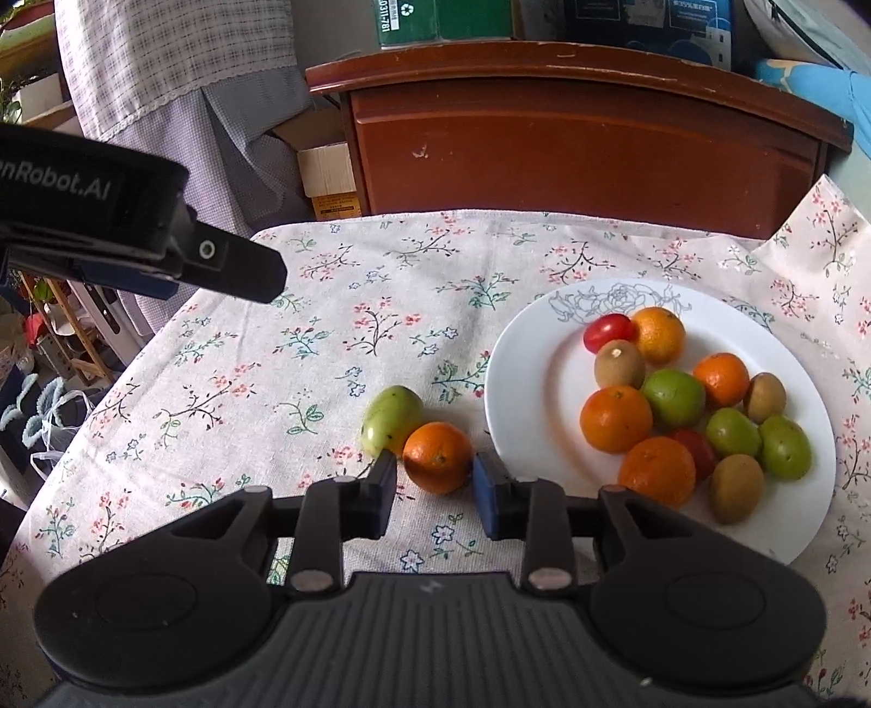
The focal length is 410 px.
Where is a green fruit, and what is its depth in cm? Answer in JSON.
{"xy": [394, 414], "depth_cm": 17.3}
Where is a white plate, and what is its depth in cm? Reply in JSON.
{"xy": [539, 372], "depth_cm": 20.0}
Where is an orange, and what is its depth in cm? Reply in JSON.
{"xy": [615, 416], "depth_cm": 15.3}
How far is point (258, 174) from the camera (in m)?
0.46
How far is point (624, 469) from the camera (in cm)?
14.0
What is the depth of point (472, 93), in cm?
26.7
